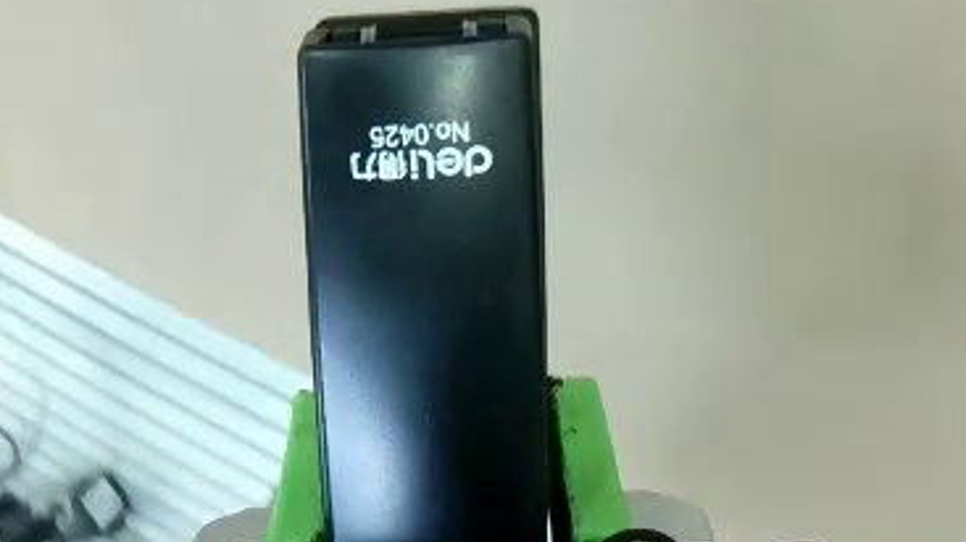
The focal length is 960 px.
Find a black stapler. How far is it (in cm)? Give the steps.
Position in the image: (425, 324)
Endpoints: (320, 403), (549, 394)
Apparent span = √((549 - 320)² + (403 - 394)²) = 229 px
Real span ≈ 2.7 cm
Distance from the camera = focal length · real span / apparent span = 960 · 2.7 / 229 = 11.3 cm
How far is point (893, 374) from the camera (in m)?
0.296
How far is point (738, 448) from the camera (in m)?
0.336
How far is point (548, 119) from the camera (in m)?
0.311
